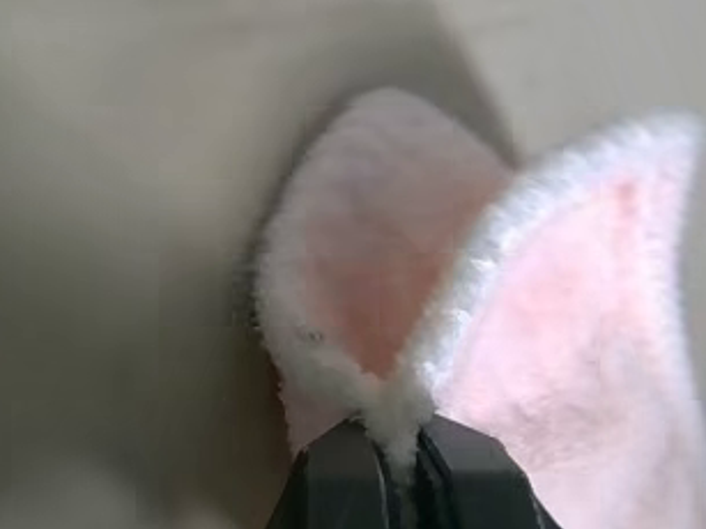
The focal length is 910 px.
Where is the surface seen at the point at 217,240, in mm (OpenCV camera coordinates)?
(-16, -3, 108)

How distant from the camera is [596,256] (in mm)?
158

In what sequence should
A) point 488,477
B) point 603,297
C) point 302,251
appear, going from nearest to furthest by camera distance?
1. point 488,477
2. point 302,251
3. point 603,297

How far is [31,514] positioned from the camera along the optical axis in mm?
83

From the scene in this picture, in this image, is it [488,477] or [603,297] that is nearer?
[488,477]

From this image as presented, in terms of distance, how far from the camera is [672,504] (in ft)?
0.697

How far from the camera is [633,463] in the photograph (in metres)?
0.192

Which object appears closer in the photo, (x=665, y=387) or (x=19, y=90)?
(x=19, y=90)

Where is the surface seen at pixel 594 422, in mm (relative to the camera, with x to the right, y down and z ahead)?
(46, 31, 174)

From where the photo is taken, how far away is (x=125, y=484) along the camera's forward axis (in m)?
0.093

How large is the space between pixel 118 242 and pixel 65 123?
0.043 feet

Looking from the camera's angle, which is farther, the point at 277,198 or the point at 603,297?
the point at 603,297

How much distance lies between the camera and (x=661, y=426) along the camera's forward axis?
199 mm

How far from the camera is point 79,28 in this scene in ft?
0.307

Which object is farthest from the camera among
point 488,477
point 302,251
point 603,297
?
point 603,297

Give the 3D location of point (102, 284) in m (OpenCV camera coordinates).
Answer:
(-0.026, 0.002, 0.093)

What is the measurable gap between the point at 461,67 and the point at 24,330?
0.110m

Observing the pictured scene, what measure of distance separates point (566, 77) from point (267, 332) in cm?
14.0

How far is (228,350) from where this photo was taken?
0.353ft

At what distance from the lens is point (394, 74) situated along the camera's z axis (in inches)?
5.85

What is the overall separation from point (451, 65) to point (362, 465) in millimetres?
103

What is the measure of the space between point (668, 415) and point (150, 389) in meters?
0.140

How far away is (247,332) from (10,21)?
0.044 meters
